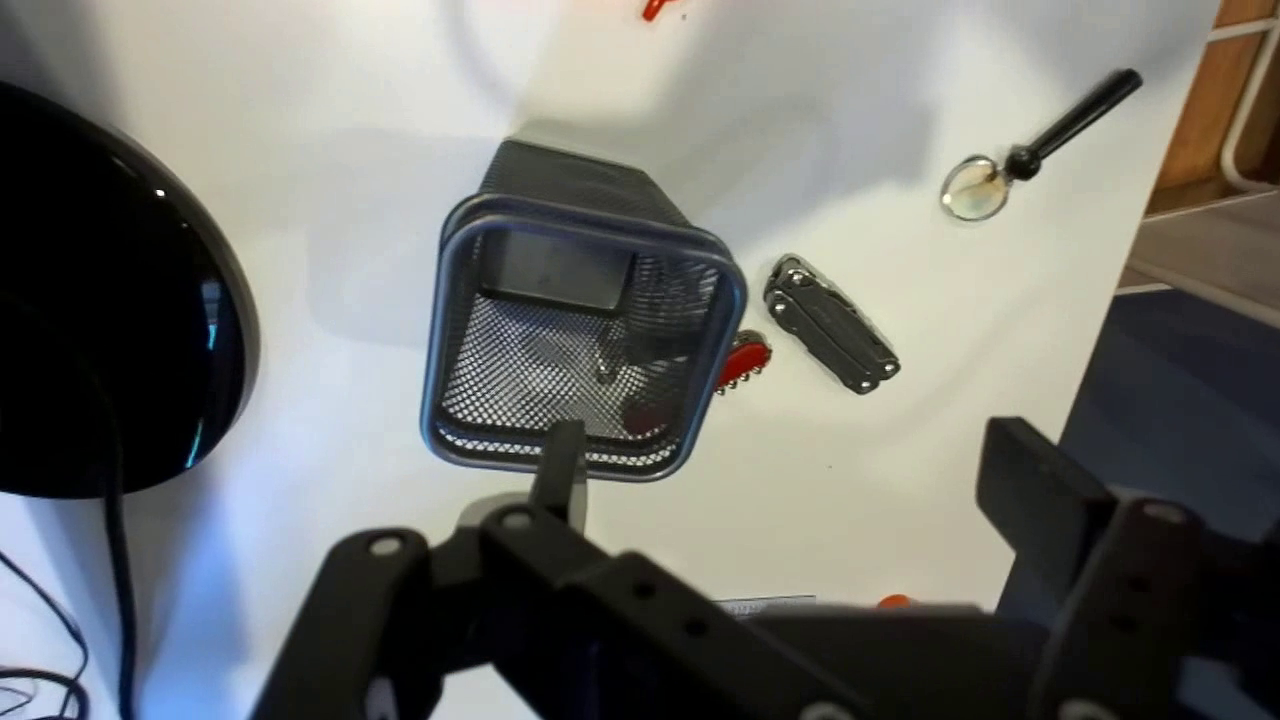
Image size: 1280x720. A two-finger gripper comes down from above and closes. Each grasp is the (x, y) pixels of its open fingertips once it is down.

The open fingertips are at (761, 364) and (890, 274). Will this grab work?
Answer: No

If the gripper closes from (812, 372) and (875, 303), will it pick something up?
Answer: Yes

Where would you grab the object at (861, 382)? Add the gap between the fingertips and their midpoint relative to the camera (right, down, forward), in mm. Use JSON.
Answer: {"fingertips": [[788, 356], [866, 288]], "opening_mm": 56, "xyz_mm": [99, -23, 400]}

